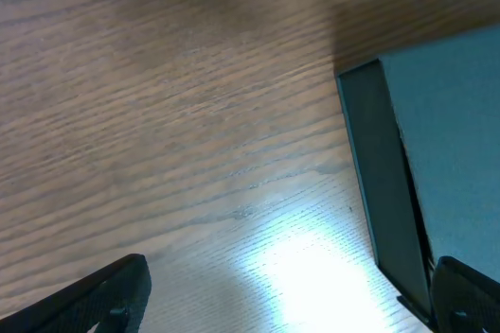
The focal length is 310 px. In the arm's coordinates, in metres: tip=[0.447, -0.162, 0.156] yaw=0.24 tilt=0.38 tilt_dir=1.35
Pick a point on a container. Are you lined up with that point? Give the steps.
Container: at (484, 143)
Going straight down, the gripper lands at: (252, 181)
Offset right in the image: about 0.134 m
Offset up in the image: about 0.036 m
Image right, in the arm's axes = (cos(yaw), sin(yaw)) = (cos(0.24), sin(0.24)) = (0.971, 0.238)
Image up, in the arm's axes = (-sin(yaw), cos(yaw)) = (-0.238, 0.971)
Move = offset right * image right + offset up * image up = 0.134 * (0.971, 0.238) + 0.036 * (-0.238, 0.971) = (0.122, 0.067) m
Goal = tip + move = (0.447, -0.162) + (0.122, 0.067) = (0.569, -0.095) m
Distance to move = sqrt(0.122^2 + 0.067^2) = 0.139 m
Lined up (within 0.02 m)? 0.139 >= 0.02, so no
